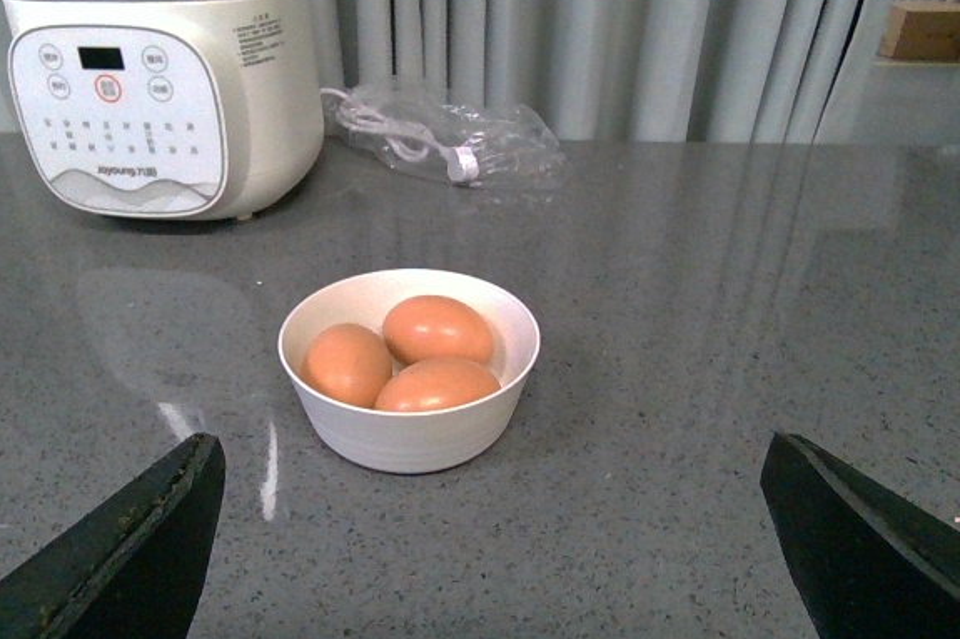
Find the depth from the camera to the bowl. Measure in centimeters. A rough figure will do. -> 27cm
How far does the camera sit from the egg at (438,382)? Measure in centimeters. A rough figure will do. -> 28cm
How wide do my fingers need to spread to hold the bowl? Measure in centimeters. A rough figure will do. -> 11cm
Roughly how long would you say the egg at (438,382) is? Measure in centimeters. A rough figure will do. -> 5cm
